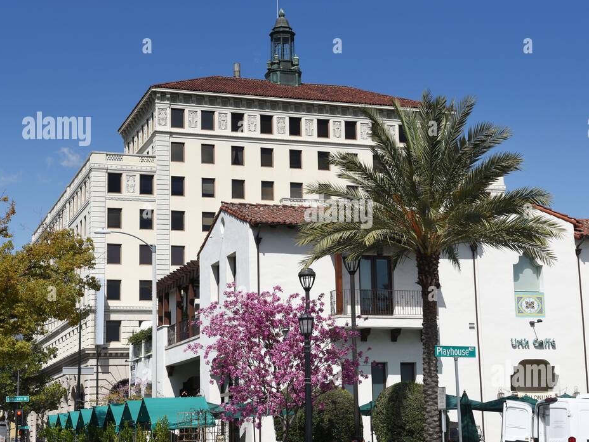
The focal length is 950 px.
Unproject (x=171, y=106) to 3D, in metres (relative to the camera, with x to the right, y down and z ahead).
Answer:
(-9.54, -8.87, 74.53)

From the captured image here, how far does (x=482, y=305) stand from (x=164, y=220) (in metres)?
40.4

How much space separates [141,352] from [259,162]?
26097 mm

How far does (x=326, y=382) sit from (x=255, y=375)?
2487mm

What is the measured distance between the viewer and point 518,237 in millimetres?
27986

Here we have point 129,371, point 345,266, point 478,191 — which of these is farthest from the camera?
point 129,371

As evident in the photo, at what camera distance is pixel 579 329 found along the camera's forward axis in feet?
125

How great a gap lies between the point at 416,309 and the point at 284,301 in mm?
5377

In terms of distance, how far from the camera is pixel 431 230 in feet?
90.5

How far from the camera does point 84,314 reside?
3905 cm

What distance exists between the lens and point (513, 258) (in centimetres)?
3826

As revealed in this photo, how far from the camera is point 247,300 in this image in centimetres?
2998

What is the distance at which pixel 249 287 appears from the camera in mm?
35382

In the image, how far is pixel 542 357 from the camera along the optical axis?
37388 mm

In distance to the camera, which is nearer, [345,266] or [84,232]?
[345,266]

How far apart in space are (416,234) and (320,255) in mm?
3021

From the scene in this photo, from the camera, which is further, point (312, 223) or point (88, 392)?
point (88, 392)

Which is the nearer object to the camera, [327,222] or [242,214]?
[327,222]

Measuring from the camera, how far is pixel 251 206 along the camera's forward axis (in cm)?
3880

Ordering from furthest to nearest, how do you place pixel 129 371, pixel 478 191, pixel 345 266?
pixel 129 371
pixel 345 266
pixel 478 191

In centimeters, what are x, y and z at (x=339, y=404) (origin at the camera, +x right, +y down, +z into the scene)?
(153, 630, 3253)

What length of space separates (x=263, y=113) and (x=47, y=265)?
46.6 m

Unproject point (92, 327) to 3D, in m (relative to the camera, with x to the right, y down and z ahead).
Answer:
(-15.10, 7.96, 71.87)
